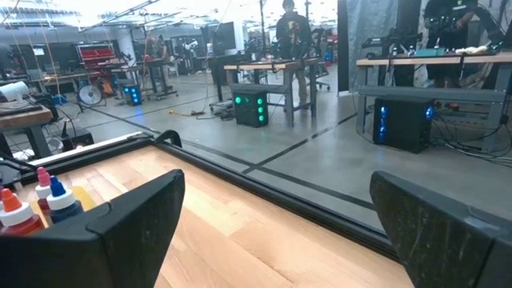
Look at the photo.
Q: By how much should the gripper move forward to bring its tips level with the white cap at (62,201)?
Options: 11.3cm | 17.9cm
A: 17.9cm
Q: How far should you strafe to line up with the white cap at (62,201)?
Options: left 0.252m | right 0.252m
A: left 0.252m
